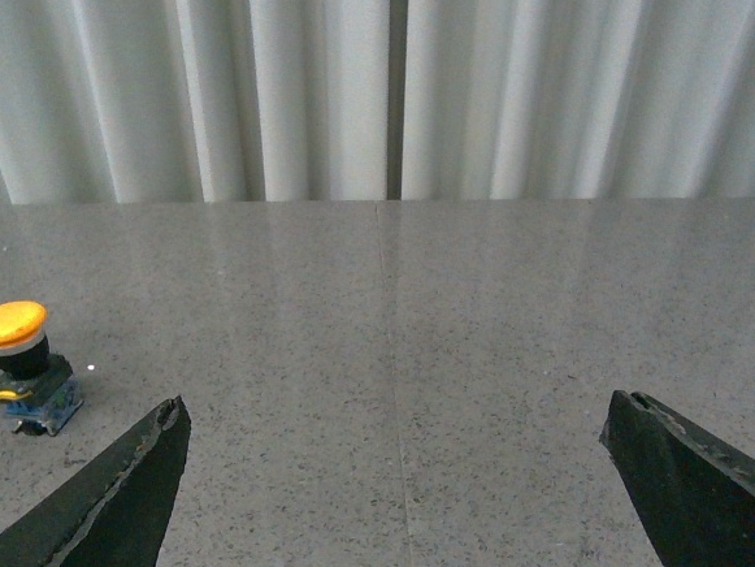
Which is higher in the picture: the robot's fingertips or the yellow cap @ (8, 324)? The yellow cap @ (8, 324)
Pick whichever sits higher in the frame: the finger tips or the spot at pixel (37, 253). The spot at pixel (37, 253)
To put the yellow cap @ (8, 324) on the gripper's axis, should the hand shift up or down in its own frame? down
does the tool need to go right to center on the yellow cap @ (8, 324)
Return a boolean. False
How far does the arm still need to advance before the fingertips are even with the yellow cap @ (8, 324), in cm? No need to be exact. 16
